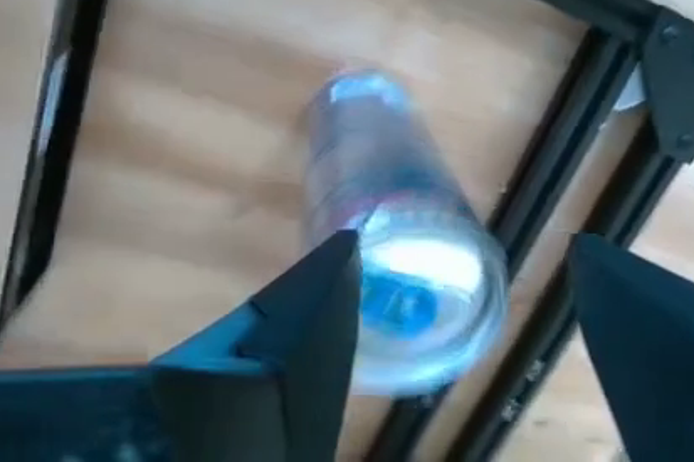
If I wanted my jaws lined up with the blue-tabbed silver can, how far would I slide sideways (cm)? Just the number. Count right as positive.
-0.7
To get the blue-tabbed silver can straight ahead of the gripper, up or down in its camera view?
down
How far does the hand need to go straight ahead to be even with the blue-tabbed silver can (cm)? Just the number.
1.8
